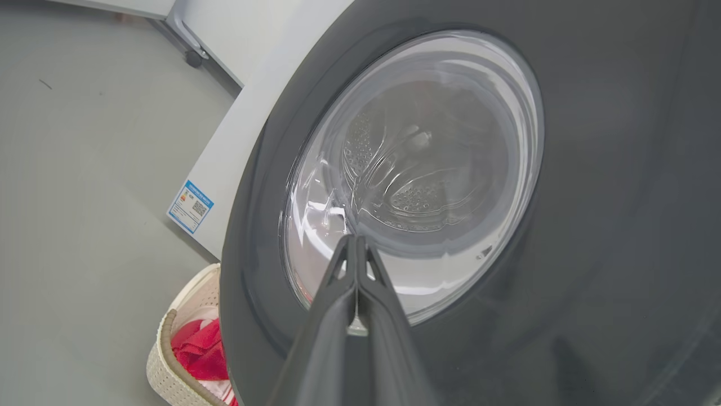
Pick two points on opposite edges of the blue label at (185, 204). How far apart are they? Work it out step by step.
Actual size ~ 6.5 cm
Opposite edges: (176, 197), (204, 217)
Size in pixels = sqrt((204 - 176)**2 + (217 - 197)**2) = 34 px
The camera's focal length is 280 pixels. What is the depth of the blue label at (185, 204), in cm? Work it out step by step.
Depth = focal length * actual size / size in pixels = 280 * 6.5 / 34 = 53.5 cm
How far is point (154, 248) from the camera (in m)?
0.515
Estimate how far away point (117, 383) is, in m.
0.361
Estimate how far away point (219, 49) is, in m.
0.812
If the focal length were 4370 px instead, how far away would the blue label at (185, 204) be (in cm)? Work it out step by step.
Depth = focal length * actual size / size in pixels = 4370 * 6.5 / 34 = 835.4 cm
